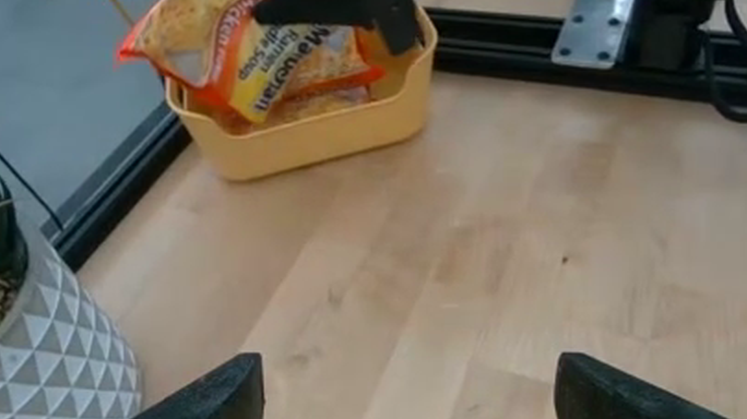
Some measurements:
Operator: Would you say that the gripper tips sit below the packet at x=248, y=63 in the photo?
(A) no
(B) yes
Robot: (B)
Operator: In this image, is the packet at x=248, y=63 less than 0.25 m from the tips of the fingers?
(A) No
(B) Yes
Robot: (A)
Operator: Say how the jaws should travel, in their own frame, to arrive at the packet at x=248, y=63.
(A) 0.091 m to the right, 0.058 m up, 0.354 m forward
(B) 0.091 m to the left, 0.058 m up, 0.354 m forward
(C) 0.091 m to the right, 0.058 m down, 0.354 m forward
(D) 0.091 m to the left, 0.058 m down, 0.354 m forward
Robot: (B)
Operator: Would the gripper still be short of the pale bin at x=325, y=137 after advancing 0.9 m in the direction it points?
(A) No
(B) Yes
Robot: (A)
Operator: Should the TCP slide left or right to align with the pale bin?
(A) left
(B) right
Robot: (A)
